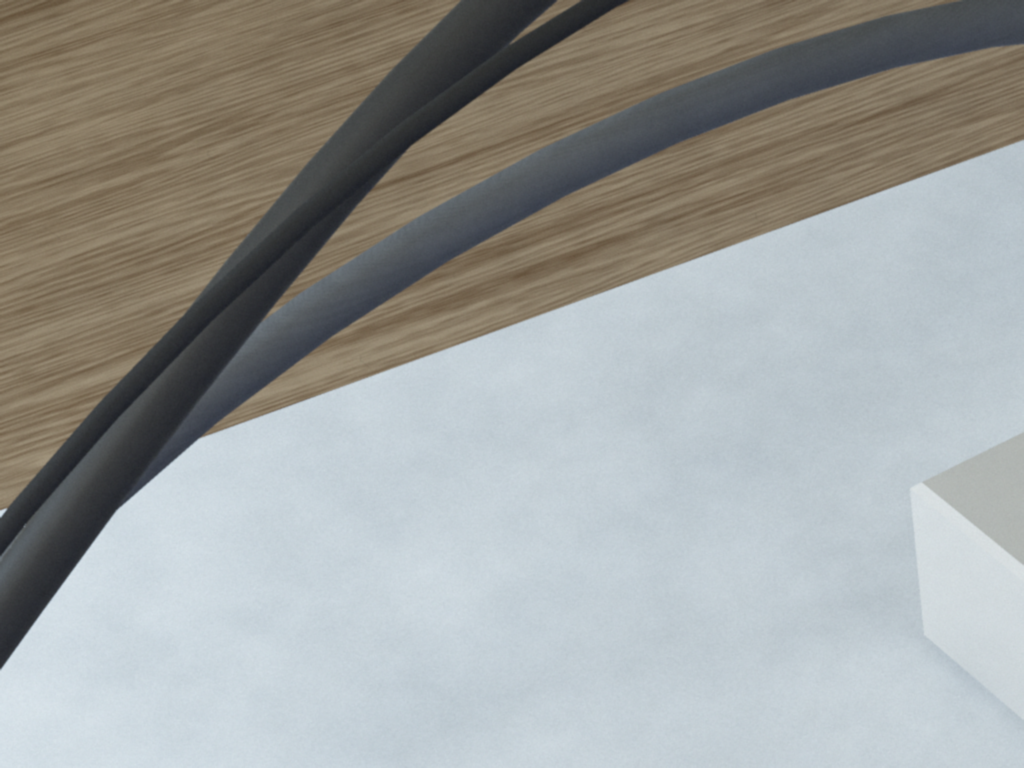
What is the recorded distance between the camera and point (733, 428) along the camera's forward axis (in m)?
1.145

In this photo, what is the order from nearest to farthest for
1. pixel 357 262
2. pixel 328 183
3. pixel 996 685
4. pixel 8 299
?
pixel 328 183 < pixel 357 262 < pixel 996 685 < pixel 8 299

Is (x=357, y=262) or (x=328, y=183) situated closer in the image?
(x=328, y=183)

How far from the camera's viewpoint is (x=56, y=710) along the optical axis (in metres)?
1.091

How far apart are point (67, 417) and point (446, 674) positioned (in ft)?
4.199

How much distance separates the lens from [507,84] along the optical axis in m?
2.543

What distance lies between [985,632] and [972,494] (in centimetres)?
3.2

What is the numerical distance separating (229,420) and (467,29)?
1.524 meters

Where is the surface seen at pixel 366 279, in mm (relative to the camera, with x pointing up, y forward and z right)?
(19, 846, -27)

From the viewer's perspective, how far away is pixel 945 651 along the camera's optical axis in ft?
3.485

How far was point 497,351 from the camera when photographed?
3.887ft

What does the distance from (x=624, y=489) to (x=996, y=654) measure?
0.422ft

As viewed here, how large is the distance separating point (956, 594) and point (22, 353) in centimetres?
139.8

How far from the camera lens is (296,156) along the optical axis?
2.512 m

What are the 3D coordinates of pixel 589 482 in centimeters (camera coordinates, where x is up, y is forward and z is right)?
(-2.4, 113.5, 1.9)

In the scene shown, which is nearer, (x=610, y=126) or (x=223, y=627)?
(x=610, y=126)

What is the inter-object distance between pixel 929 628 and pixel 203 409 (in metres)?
0.276

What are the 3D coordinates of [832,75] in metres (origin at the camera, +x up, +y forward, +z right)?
(0.059, 0.869, 0.061)

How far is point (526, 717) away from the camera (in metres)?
1.066

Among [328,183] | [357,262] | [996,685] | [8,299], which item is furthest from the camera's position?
[8,299]

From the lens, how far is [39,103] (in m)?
2.591

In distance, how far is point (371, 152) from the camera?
30.22 inches
